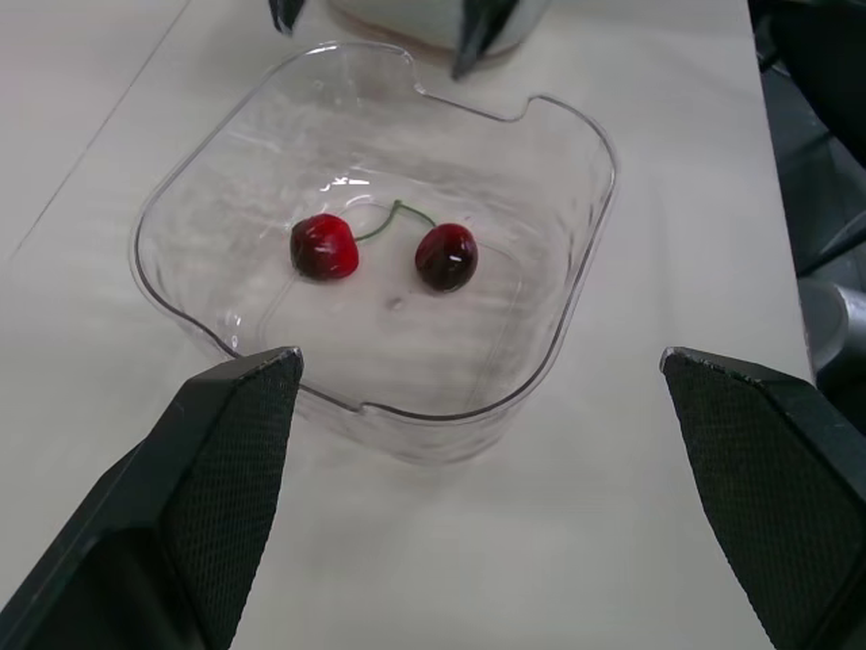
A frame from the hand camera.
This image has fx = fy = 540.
Does the freed cherry at (322, 247) measure wider than 5 cm across? Yes or no? Answer: No
how far away is the stem at (398, 203) from the camera in this shot
(in cm) Answer: 28.3 cm
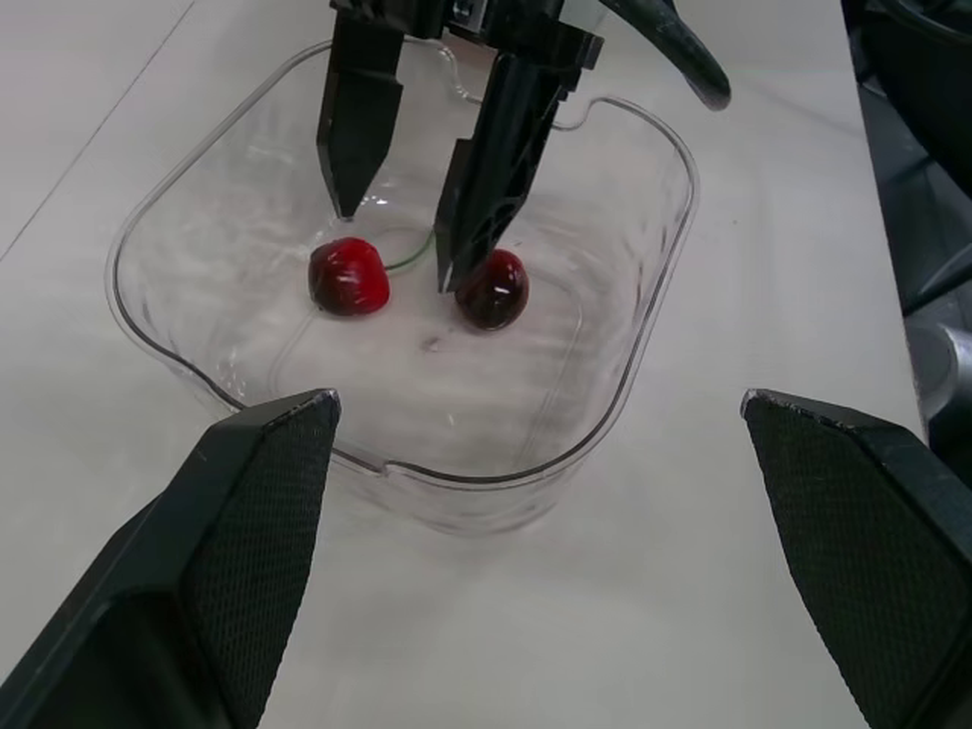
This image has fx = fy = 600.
Does the cherry at (345, 272) measure wider than 5 cm across? Yes or no? Answer: No
how far away is the cherry at (345, 272) from the camera in this shot
(in cm) Answer: 23.4 cm
